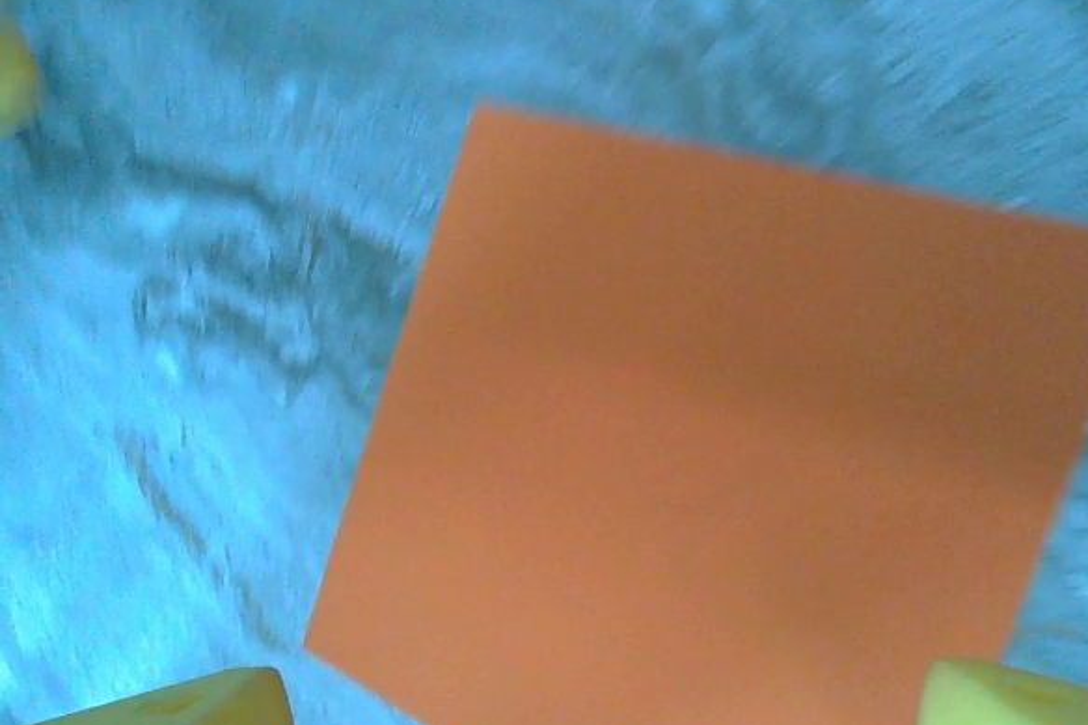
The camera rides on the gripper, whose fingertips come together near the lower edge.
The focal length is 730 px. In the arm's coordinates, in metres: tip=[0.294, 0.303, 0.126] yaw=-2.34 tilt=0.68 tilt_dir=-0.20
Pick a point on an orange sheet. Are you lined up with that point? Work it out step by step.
Orange sheet: at (721, 451)
Going straight down, the gripper lands at: (771, 599)
Error right in the image ≈ -0.011 m
Error up in the image ≈ 0.039 m
Image right, in the arm's axes = (cos(yaw), sin(yaw)) = (cos(-2.34), sin(-2.34)) = (-0.696, -0.718)
Image up, in the arm's axes = (-sin(yaw), cos(yaw)) = (0.718, -0.696)
Move = error right * image right + error up * image up = -0.011 * (-0.696, -0.718) + 0.039 * (0.718, -0.696) = (0.036, -0.019) m
Goal = tip + move = (0.294, 0.303) + (0.036, -0.019) = (0.330, 0.284) m
Length of the move = sqrt(0.036^2 + (-0.019)^2) = 0.041 m
Lined up (within 0.02 m)? 0.041 >= 0.02, so no
